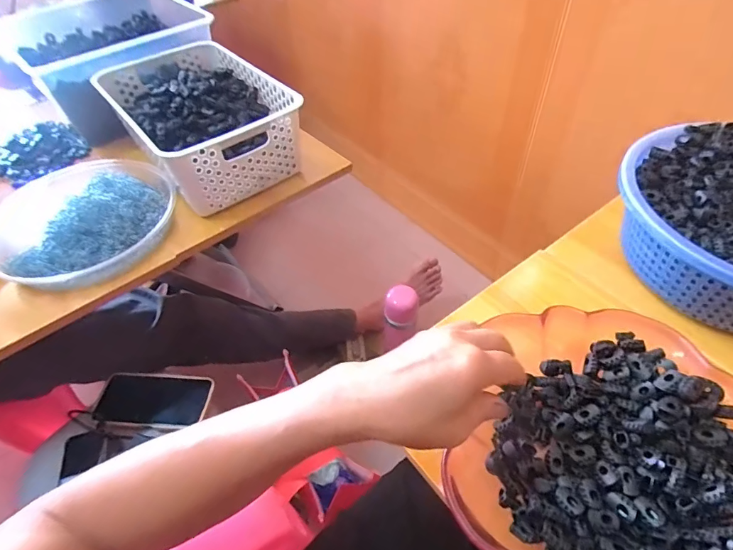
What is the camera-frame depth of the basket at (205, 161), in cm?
64.6
